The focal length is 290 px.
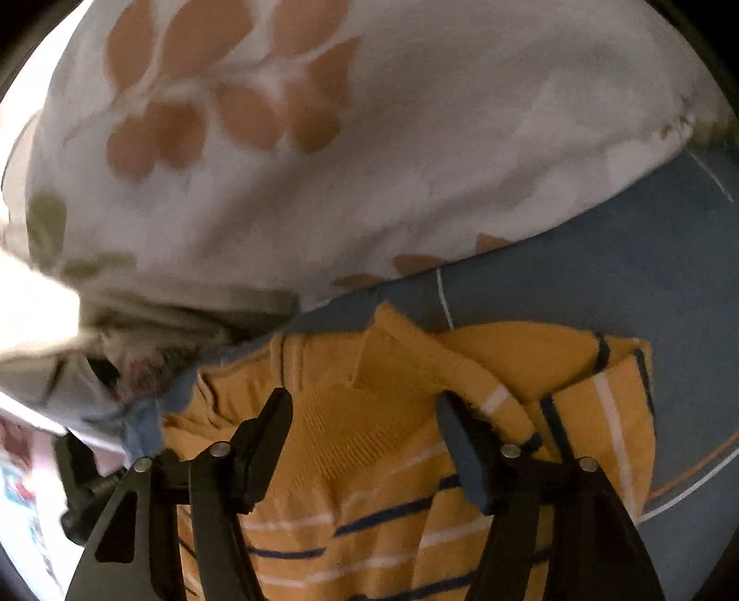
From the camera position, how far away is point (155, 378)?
27.5 cm

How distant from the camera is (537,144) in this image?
0.210 feet

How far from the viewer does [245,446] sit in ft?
0.249

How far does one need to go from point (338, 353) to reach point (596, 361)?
0.132 metres

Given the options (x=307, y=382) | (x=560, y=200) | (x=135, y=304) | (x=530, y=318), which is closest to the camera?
(x=560, y=200)

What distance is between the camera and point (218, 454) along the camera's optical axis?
0.070 metres

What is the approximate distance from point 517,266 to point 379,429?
0.106m

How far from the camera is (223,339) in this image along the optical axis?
1.035 ft

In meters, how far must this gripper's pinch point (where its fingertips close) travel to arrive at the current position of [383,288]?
0.073

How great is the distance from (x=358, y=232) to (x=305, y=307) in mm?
118

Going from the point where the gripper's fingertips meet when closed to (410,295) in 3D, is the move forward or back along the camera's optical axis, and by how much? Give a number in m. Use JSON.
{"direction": "forward", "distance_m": 0.035}

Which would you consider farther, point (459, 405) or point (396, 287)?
point (396, 287)

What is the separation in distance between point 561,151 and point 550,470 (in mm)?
102

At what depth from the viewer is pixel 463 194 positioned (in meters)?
0.089

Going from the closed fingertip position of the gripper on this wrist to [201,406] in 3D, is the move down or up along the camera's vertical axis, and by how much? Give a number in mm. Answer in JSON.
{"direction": "down", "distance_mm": 47}

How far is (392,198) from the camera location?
0.089m

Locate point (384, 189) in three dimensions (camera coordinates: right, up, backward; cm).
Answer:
(0.6, 4.1, -8.3)

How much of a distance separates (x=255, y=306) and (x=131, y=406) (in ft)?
0.938

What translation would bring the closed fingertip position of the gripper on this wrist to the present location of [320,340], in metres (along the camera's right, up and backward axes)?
(-0.028, 0.022, -0.041)

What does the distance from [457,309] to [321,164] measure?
10.5cm

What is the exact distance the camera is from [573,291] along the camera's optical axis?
110 millimetres

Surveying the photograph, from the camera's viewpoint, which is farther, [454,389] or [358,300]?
[358,300]

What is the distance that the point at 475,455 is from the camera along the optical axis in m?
0.071

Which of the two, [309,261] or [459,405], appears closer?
[459,405]

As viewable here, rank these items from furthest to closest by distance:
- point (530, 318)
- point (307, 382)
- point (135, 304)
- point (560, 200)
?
1. point (135, 304)
2. point (307, 382)
3. point (530, 318)
4. point (560, 200)

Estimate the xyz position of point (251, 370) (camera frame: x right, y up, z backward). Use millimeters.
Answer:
(-90, -42, -210)

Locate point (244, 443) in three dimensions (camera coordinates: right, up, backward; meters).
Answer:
(-0.038, -0.040, -0.078)
